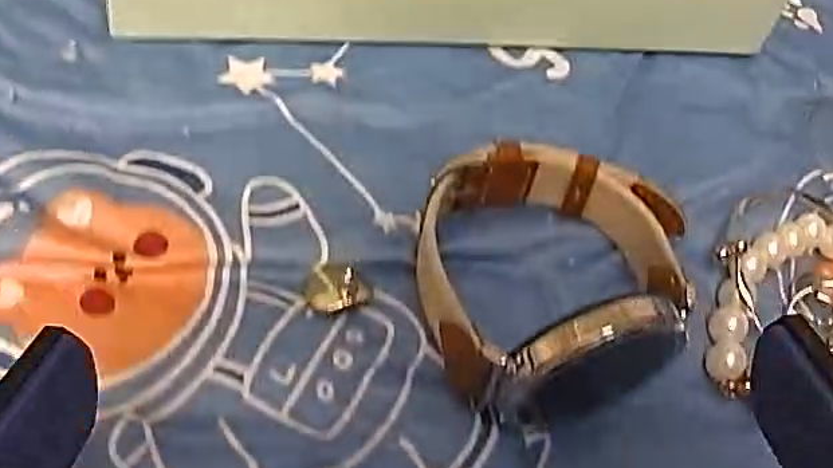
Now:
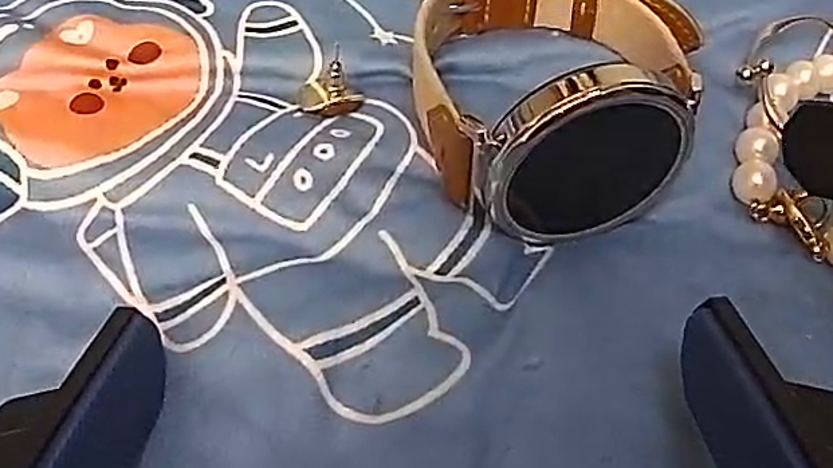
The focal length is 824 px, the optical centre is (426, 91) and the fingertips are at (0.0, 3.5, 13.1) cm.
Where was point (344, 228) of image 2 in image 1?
[366, 434]
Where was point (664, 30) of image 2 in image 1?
[653, 221]
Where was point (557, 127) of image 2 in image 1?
[574, 364]
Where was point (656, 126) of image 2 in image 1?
[655, 345]
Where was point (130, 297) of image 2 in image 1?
out of view
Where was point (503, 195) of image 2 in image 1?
[515, 407]
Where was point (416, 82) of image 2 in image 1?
[423, 279]
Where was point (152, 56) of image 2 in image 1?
[158, 249]
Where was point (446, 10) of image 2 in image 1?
[448, 199]
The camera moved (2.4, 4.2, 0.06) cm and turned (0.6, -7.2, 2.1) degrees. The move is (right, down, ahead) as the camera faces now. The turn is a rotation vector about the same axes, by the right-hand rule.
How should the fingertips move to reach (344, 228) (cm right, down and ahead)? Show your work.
In image 1: (366, 434)
Lens distortion: too large to triangulate
Estimated depth ≈ 14.2 cm
Right of the camera = (x − centre x) × depth / focal length = (344 − 426) × 14.2 / 824 = -1.4 cm
Down from the camera = (y − centre y) × depth / focal length = (228 − 91) × 14.2 / 824 = 2.4 cm
Offset = (right, down, depth) − fingertips = (-1.4, 2.4, 14.2) − (0.0, 3.5, 13.1) = (-1.4, -1.1, 1.1) cm
Is that point where the fingertips would close? maybe
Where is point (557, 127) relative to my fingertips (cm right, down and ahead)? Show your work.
In image 1: (574, 364)
Lens distortion: small
Corrected for the turn = (574, 364) rotated by (-0.6, 7.2, -2.1) degrees = (695, 375)
Shift in y = 375 − 127 = 248 px
Pixels from centre = 375 − 91 = 284 px
Depth = (focal length × move down − pixels from centre × move ahead) / shift = (824 × 4.2 − 284 × 0.06) / 248 = (3460.8 − 17.04) / 248 = 3443.76 / 248 = 13.9 cm
Right of the camera = (x − centre x) × depth / focal length = (557 − 426) × 13.9 / 824 = 2.2 cm
Down from the camera = (y − centre y) × depth / focal length = (127 − 91) × 13.9 / 824 = 0.6 cm
Offset = (right, down, depth) − fingertips = (2.2, 0.6, 13.9) − (0.0, 3.5, 13.1) = (2.2, -2.9, 0.8) cm
Is that point where the fingertips would close? no
